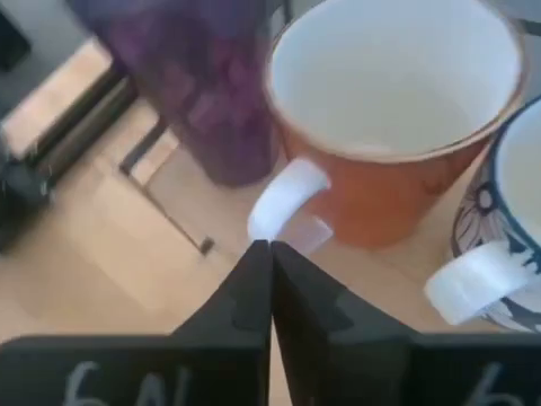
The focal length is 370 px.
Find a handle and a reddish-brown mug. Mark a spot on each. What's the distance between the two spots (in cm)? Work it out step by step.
Handle: pixel (488, 272), depth ≈ 11.8 cm
Reddish-brown mug: pixel (396, 74), depth ≈ 14.7 cm
Difference across the image ≈ 7.7 cm
Depth difference = 14.7 − 11.8 = 2.9 cm
Distance = √(difference across the image² + depth difference²) = √(7.7² + 2.9²) = 8.2 cm
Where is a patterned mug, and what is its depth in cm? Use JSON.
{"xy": [519, 277], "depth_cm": 11.6}
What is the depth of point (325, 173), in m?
0.144
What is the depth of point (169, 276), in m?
0.412
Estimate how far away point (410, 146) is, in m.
0.129
